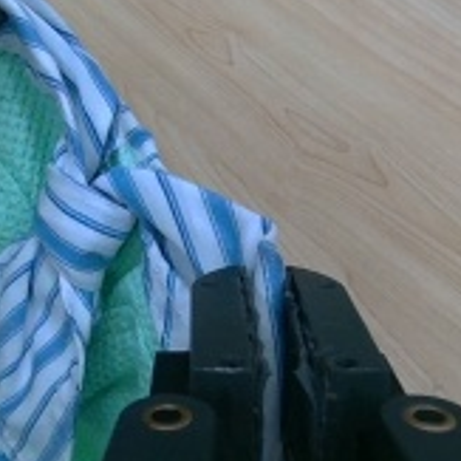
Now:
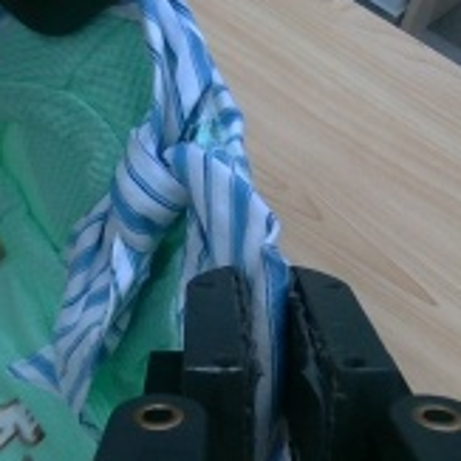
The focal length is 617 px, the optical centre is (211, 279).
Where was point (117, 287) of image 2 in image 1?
moved
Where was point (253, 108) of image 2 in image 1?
[309, 53]
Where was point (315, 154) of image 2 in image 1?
[381, 105]
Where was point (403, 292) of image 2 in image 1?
out of view
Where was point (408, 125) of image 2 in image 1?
out of view
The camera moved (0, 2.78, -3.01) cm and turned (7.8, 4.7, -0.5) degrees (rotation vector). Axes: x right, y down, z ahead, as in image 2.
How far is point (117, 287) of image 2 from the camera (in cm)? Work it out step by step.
Match in image 1: it moved, so can't triangulate
Depth by eye ≈ 11.7 cm
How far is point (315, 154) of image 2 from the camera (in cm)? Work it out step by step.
Match in image 1: (381, 105)
Lens distortion: small
Without the rotation = (381, 105) rotated by (-7.8, -4.7, 0.5) degrees = (325, 196)
Shift in y = 196 - 154 = 42 px
Pixels from centre = 196 - 279 = -83 px
Depth = (focal length × move down - pixels from centre × move ahead) / shift = (617 × 2.78 - (-83) × (-3.01)) / 42 = (1715.26 - 249.83) / 42 = 1465.43 / 42 = 34.9 cm
